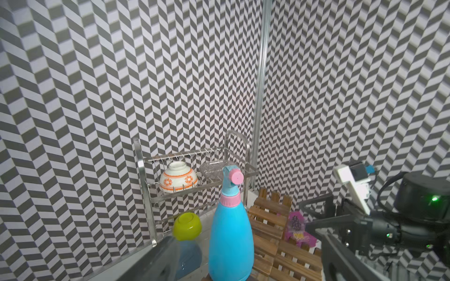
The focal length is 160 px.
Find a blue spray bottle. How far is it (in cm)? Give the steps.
Position in the image: (232, 250)
Edge pixels: (212, 223), (249, 223)
Size in the image = 249 − 212 = 37 px
Real size ≈ 5.7 cm
Distance = focal length × real size / size in the image = 160 × 5.7 / 37 = 24.6 cm
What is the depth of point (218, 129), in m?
0.73
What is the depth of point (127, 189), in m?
0.53
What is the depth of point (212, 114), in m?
0.68
